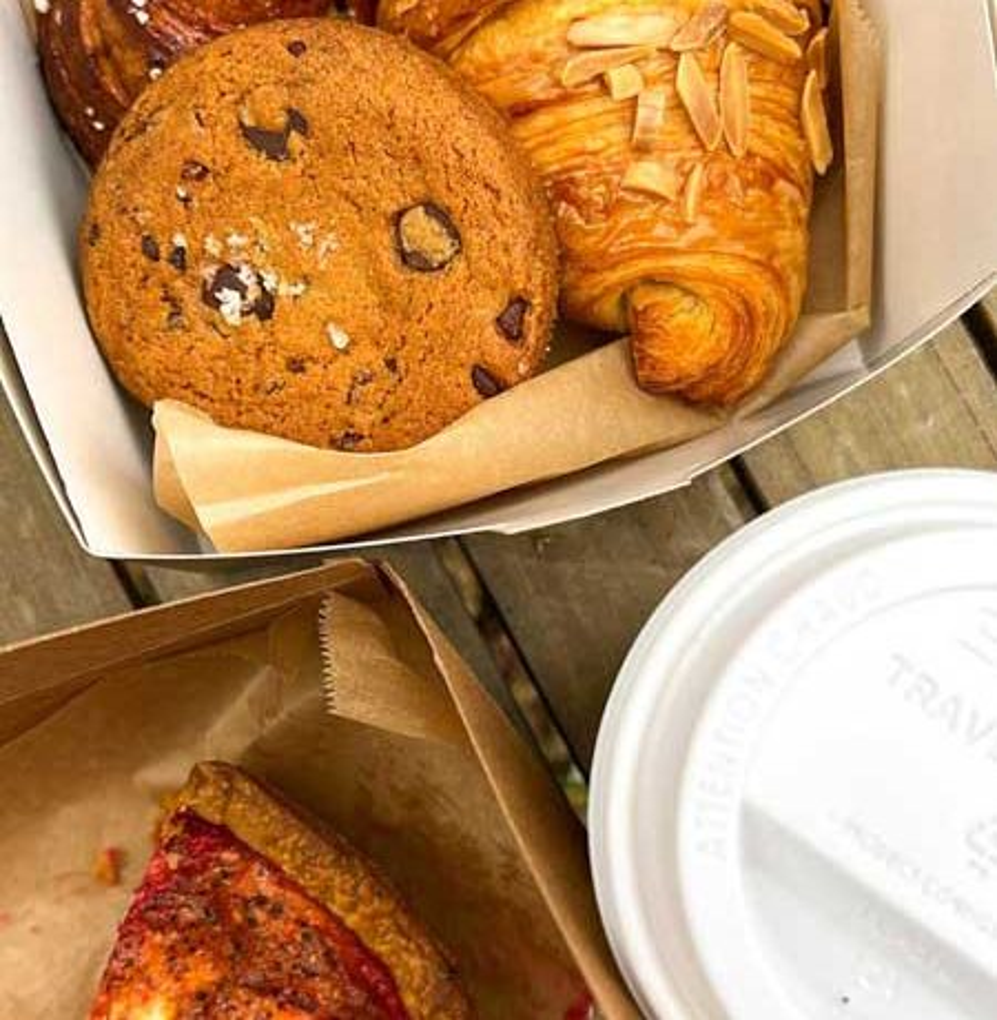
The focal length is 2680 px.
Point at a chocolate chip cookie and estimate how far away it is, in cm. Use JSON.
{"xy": [320, 242], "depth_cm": 51.0}
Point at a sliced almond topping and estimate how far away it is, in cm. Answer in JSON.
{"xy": [734, 98], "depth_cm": 52.4}
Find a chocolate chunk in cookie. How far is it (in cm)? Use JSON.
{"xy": [426, 238], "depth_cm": 51.3}
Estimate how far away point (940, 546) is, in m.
0.495
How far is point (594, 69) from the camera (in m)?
0.520
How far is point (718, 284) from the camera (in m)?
0.526
